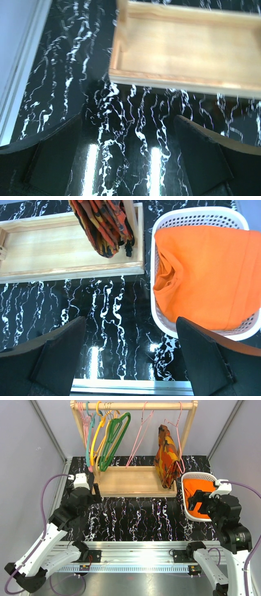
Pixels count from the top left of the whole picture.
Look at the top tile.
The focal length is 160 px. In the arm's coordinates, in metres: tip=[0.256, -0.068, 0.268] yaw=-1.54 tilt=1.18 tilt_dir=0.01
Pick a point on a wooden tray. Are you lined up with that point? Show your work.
Wooden tray: pixel (183, 53)
Where the gripper would land if lowered vertically: (125, 138)
Error right in the image: about 0.166 m
Error up in the image: about 0.243 m
Image right, in the arm's axes = (cos(yaw), sin(yaw)) = (cos(-1.54), sin(-1.54)) = (0.031, -1.000)
Image up, in the arm's axes = (-sin(yaw), cos(yaw)) = (1.000, 0.031)
Move = error right * image right + error up * image up = 0.166 * (0.031, -1.000) + 0.243 * (1.000, 0.031) = (0.248, -0.158) m
Goal = tip + move = (0.256, -0.068) + (0.248, -0.158) = (0.504, -0.226) m
Length of the move = sqrt(0.248^2 + (-0.158)^2) = 0.294 m
Lined up (within 0.02 m)? 0.294 >= 0.02, so no
